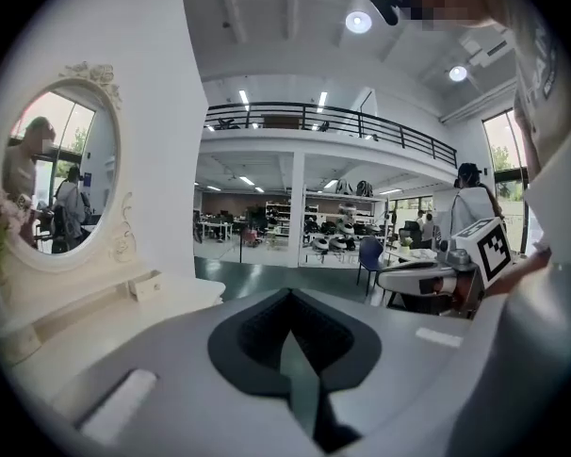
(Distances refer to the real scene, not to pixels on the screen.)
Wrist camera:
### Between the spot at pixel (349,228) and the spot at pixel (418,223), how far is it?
1.35 metres

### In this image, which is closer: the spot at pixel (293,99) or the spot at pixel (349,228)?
the spot at pixel (349,228)

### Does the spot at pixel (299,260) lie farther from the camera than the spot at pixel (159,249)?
yes

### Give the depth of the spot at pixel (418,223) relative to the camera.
2.01 metres

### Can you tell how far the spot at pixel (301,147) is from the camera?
2.49 metres

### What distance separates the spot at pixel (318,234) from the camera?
2.85 metres

